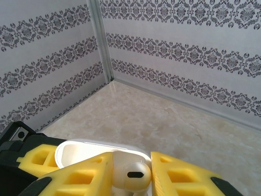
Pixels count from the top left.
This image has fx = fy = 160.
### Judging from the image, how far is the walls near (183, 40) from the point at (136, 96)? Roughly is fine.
0.31 m or so.

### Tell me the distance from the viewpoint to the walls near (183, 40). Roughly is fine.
Maybe 0.55 m.

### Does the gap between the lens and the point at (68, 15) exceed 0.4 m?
yes

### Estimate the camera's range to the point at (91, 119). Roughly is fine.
The point at (91, 119) sits about 0.66 m away.

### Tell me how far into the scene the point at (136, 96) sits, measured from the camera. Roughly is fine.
That's 0.74 m.

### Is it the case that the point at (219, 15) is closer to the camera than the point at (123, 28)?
yes

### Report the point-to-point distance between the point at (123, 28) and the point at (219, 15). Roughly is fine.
It comes to 0.38 m.

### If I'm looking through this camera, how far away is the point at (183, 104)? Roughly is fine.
Maybe 0.67 m.

